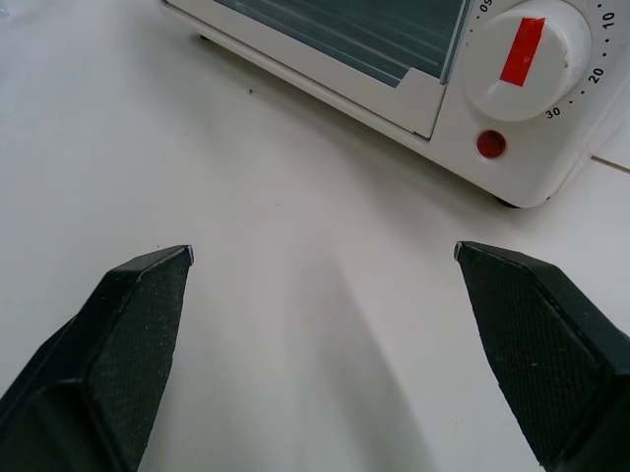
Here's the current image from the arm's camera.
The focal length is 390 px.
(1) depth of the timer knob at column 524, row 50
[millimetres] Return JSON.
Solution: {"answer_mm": 131}
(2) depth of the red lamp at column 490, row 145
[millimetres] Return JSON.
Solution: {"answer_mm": 164}
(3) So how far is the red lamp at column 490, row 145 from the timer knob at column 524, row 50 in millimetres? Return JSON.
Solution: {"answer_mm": 42}
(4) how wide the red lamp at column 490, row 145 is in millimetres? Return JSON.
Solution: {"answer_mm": 12}
